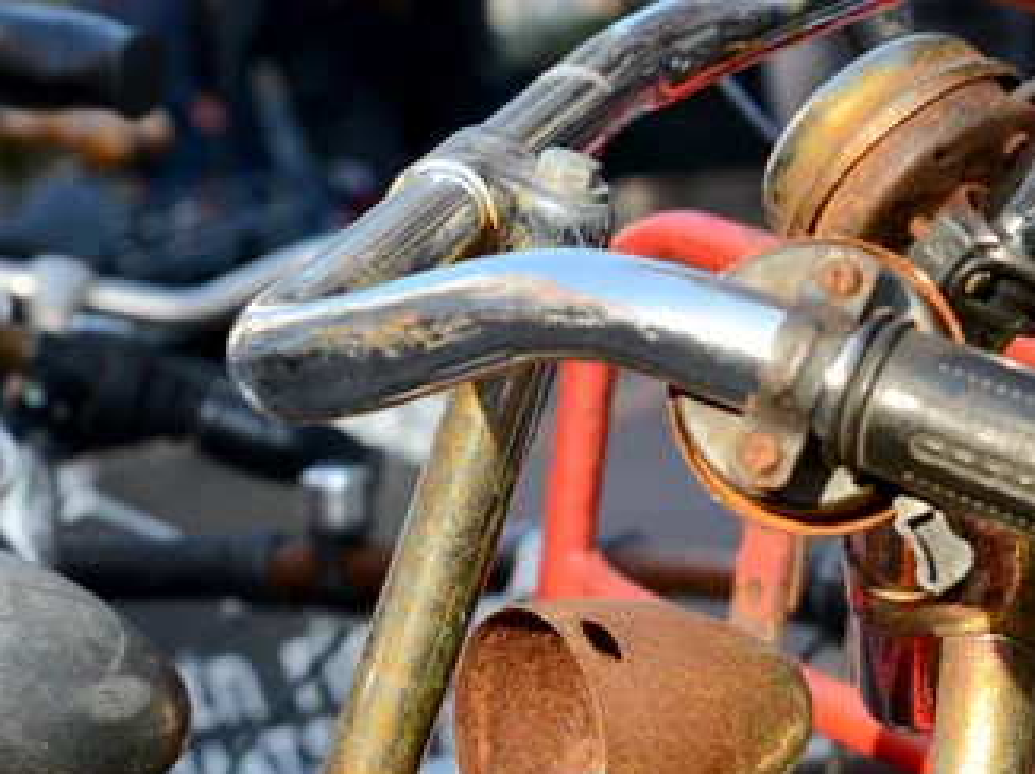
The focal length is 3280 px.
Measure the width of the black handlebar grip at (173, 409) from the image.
I'd say 0.03 m.

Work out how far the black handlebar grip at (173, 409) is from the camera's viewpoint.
I'd say 1.31 m.

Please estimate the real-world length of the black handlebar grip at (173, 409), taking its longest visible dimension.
Maybe 0.14 m.

